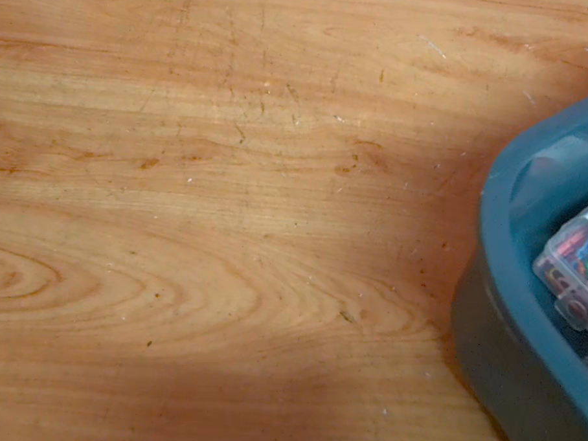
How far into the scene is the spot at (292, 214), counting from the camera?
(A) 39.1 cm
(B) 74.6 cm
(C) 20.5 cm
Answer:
C
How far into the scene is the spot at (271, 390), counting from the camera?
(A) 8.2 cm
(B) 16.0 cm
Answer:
B
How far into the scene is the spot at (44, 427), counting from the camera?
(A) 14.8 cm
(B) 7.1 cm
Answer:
A
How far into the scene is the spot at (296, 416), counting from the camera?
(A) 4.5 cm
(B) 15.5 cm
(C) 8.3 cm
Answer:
B
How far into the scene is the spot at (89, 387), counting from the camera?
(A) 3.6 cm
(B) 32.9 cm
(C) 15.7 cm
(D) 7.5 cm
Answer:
C
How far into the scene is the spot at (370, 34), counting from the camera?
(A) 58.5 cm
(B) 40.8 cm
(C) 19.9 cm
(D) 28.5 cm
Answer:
D
